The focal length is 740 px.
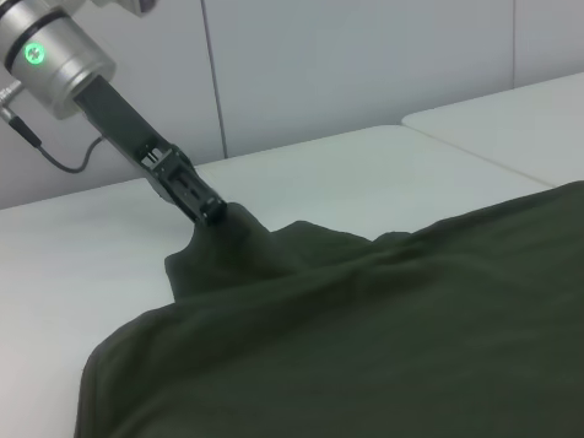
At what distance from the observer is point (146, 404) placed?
0.412 m

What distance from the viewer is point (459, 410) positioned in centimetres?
38.6

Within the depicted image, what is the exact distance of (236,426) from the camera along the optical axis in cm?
38.9

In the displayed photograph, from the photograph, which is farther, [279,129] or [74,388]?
[279,129]

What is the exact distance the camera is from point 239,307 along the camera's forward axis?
48.2 cm

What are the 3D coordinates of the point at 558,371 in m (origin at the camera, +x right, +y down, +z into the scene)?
(0.144, 0.082, 0.408)

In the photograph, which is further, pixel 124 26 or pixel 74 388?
pixel 124 26

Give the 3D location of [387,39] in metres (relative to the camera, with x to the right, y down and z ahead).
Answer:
(0.113, -0.213, 0.882)

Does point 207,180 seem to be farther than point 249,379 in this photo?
Yes

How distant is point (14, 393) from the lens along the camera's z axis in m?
0.445

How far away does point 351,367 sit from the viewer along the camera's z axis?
42.6 cm

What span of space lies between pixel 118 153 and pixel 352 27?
0.305 m

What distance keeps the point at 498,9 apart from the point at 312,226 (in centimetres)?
47.7

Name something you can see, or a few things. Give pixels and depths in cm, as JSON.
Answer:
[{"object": "grey wall", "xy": [376, 12], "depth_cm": 86.4}]

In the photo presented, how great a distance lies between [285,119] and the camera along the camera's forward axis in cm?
87.0

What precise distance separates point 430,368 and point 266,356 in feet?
0.312

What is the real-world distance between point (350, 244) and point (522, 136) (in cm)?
30.8

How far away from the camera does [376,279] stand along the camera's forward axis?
508mm
